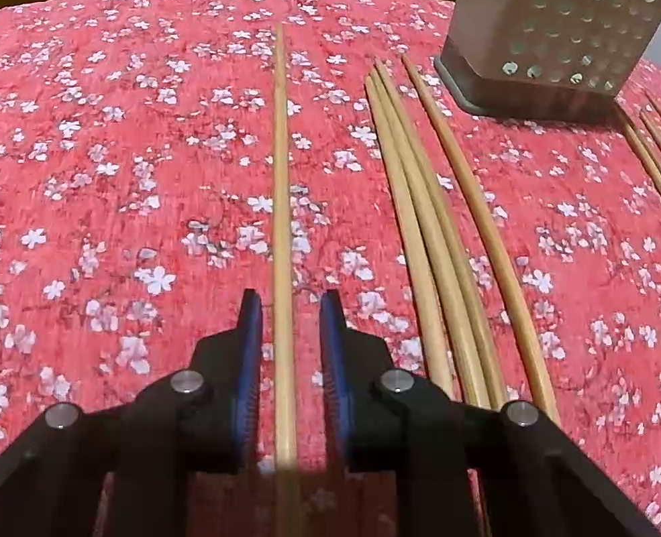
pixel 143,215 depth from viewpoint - 14.2 cm
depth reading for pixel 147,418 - 6.8 cm
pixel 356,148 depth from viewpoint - 17.6 cm
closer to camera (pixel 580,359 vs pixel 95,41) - pixel 580,359
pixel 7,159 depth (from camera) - 14.4 cm
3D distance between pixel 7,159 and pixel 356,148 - 16.6 cm
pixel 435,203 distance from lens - 16.2 cm
